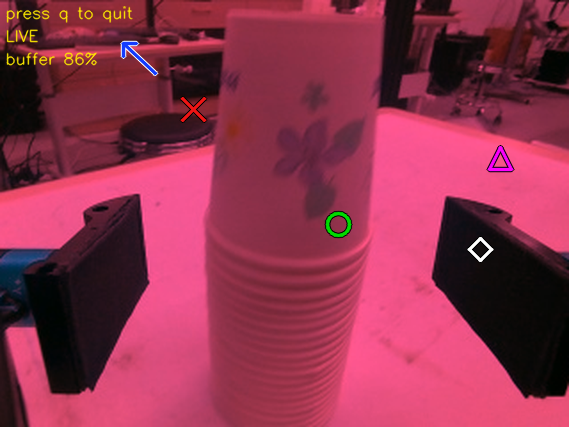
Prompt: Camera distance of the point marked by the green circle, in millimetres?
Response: 139

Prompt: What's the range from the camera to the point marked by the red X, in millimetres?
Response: 2663

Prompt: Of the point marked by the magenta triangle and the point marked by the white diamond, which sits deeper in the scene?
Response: point marked by the magenta triangle

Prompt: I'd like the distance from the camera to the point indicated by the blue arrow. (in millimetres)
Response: 1407

